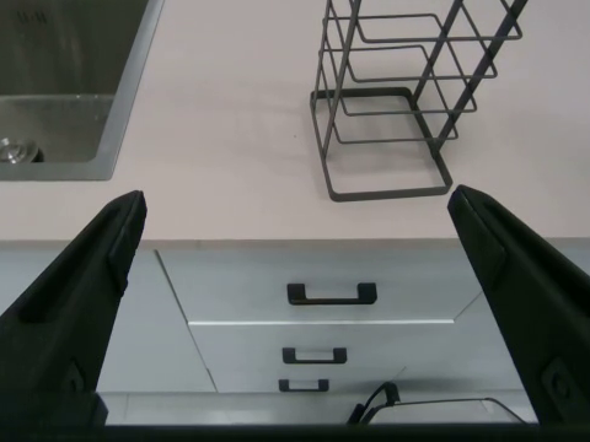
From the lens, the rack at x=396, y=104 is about 0.468 metres away.
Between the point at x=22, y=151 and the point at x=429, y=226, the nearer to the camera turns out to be the point at x=429, y=226.
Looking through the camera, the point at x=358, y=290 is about 0.419 metres away.
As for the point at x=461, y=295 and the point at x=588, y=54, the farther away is the point at x=588, y=54.
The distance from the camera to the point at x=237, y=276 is 0.387 metres.
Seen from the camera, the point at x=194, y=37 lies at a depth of 0.546 metres.
